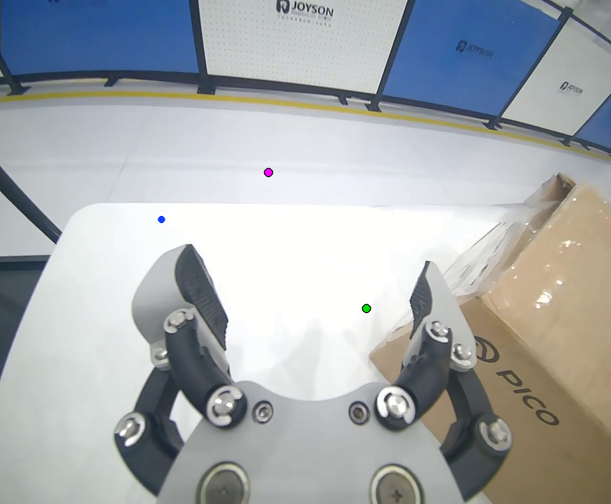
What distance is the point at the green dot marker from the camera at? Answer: Looking through the camera, the point at the green dot marker is about 0.3 m away.
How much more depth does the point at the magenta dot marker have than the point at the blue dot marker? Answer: Subtracting the depth of the point at the blue dot marker from that of the point at the magenta dot marker gives 1.1 m.
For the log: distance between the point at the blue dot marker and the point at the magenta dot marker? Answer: Taking depth into account, the point at the blue dot marker and the point at the magenta dot marker are 1.2 m apart.
